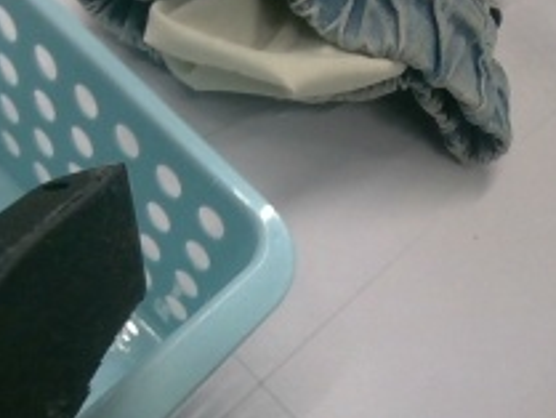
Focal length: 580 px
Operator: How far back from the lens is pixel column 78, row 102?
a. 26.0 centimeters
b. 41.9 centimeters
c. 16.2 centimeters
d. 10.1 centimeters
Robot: c
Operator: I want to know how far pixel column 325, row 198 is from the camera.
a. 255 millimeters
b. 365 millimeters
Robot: a
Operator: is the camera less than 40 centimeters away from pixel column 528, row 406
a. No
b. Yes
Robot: b
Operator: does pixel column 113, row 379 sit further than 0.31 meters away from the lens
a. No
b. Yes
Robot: a
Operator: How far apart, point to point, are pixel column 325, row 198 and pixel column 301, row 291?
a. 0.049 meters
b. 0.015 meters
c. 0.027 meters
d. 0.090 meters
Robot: a
